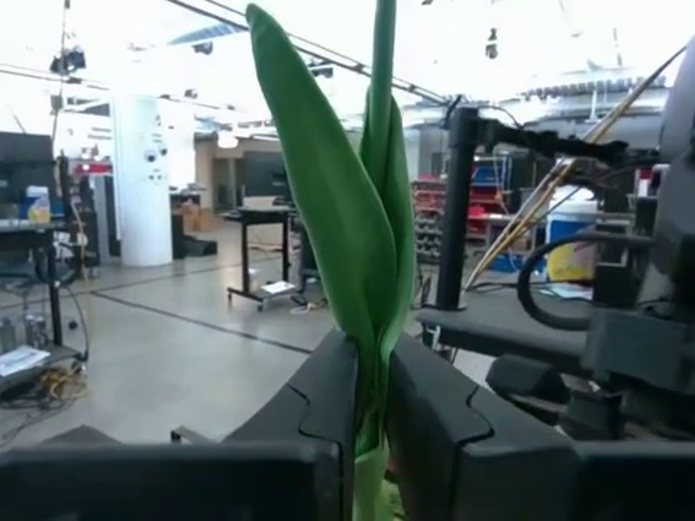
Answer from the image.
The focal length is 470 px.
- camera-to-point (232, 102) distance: 19.0 feet.
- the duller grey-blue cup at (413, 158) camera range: Not in the image.
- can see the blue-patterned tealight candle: No.
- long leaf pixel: (336, 217)
